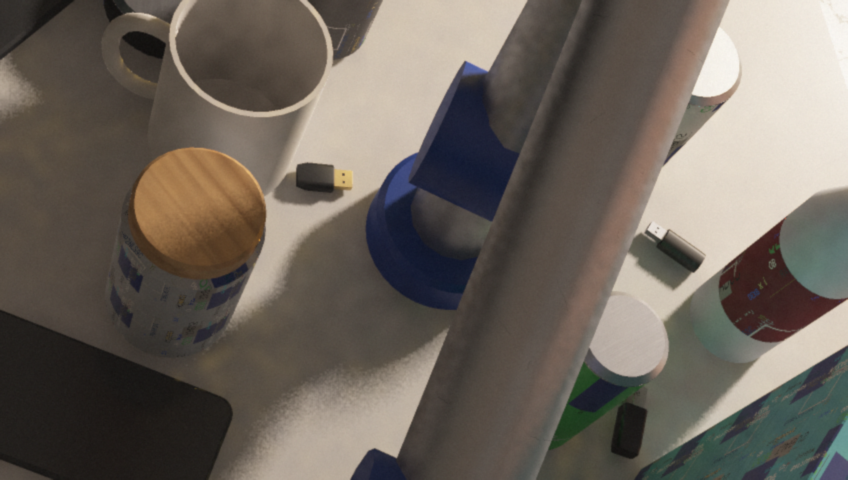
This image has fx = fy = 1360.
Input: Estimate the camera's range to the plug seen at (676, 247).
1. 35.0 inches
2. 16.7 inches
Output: 1.
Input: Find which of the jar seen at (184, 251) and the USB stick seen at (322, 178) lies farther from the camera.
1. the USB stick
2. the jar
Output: 1.
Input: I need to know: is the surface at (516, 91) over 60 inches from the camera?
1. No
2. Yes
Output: 1.
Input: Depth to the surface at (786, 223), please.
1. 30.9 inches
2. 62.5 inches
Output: 1.
